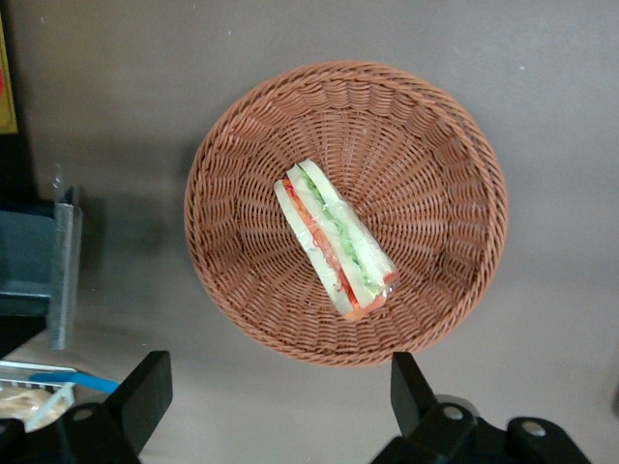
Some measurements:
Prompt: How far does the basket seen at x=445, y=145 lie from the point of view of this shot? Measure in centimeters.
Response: That's 32.8 centimeters.

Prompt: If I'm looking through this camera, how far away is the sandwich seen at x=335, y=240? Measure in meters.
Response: 0.308 meters.

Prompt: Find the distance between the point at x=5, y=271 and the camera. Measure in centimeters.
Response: Around 38.1 centimeters.

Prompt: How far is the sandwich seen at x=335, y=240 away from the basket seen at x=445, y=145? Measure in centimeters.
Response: roughly 13.0 centimeters

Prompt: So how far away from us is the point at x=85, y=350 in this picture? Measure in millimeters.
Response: Around 490 millimeters.

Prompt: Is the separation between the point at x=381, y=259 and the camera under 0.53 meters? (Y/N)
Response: Y.

